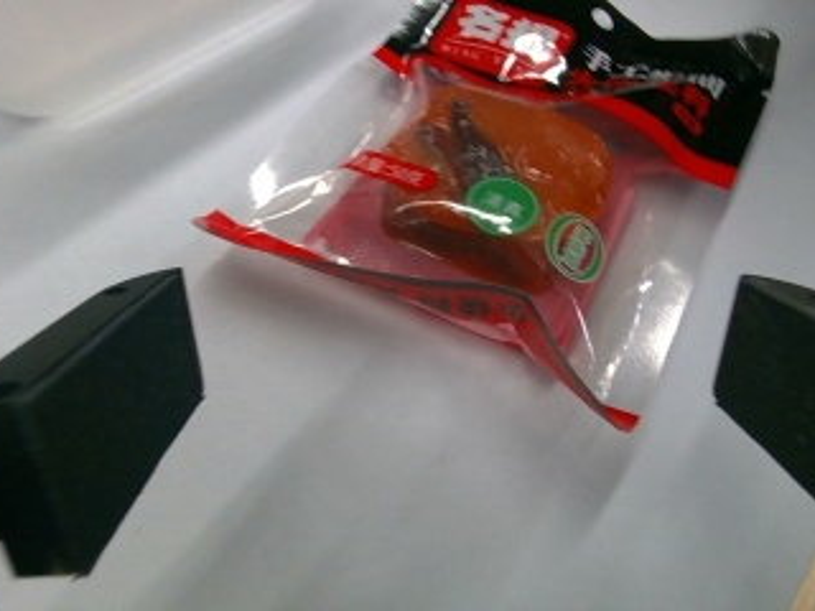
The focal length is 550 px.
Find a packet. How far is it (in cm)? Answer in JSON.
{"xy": [500, 179], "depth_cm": 13.5}
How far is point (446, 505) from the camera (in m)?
0.119
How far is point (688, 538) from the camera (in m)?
0.116
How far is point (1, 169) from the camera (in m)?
0.167
